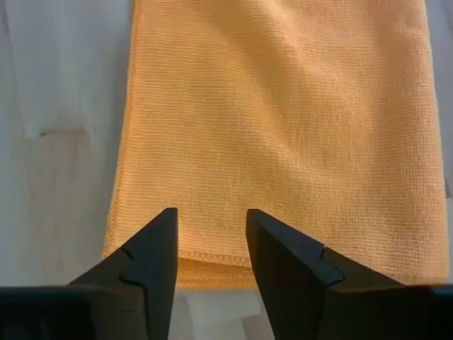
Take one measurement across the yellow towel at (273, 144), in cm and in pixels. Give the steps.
Actual span ≈ 19.2 cm
Endpoints: (121, 144), (439, 144)
Apparent span = 439 - 121 = 318 px
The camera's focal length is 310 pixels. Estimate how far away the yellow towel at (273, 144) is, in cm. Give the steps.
Depth = focal length × actual span / apparent span = 310 × 19.2 / 318 = 18.7 cm
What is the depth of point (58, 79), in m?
0.212
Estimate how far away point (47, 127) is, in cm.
20.9
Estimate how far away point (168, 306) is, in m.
0.083
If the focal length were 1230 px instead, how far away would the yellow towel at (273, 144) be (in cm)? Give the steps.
Depth = focal length × actual span / apparent span = 1230 × 19.2 / 318 = 74.3 cm
